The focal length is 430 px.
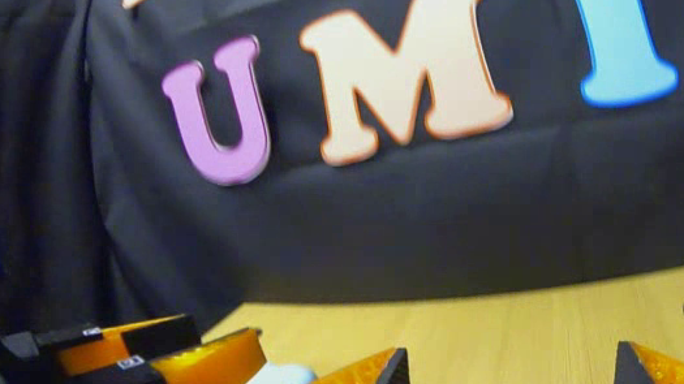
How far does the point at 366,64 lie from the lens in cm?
72.5

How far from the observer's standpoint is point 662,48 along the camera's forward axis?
0.481m

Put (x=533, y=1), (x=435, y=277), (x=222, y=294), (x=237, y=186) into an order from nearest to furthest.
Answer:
(x=533, y=1), (x=435, y=277), (x=237, y=186), (x=222, y=294)

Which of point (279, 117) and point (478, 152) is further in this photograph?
point (279, 117)

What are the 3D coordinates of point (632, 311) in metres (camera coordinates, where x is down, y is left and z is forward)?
(0.216, -0.418, 0.493)

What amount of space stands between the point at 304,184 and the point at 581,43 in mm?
580

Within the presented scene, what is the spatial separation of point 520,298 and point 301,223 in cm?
45.2

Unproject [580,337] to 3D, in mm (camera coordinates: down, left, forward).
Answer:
(248, -324, 498)

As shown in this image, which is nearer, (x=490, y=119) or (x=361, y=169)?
(x=490, y=119)

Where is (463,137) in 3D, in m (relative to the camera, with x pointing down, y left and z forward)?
(-0.104, -0.199, 0.669)

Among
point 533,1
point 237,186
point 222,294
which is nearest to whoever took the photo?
point 533,1

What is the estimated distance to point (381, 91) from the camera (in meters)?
0.722

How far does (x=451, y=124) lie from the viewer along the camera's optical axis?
67.6 centimetres

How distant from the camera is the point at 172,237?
1051 mm

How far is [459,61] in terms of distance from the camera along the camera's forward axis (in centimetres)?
65.2

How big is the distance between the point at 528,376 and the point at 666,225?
1.216 feet

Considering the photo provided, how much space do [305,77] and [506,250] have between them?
51.9cm

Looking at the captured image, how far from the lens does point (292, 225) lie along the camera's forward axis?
0.860 metres

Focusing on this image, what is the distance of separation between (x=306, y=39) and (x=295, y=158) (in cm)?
25.8

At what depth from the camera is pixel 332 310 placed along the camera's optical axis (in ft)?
2.847

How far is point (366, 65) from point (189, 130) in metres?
0.462

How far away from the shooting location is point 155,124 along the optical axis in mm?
991
